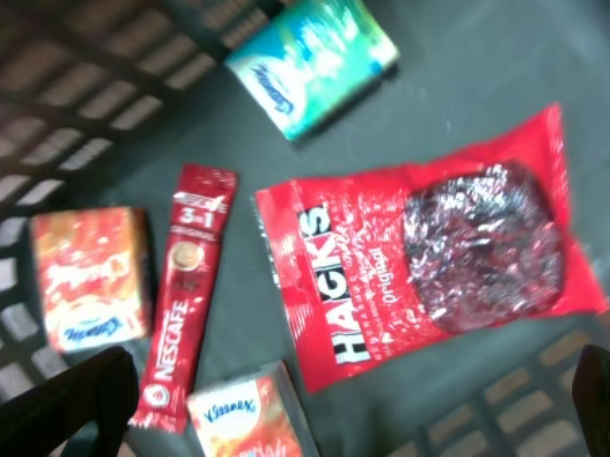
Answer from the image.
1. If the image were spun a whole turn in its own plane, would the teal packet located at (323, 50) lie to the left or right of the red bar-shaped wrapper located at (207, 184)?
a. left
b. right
b
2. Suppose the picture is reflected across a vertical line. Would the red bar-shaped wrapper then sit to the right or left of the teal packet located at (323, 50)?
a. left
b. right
b
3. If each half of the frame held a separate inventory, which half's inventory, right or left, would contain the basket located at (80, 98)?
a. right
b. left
b
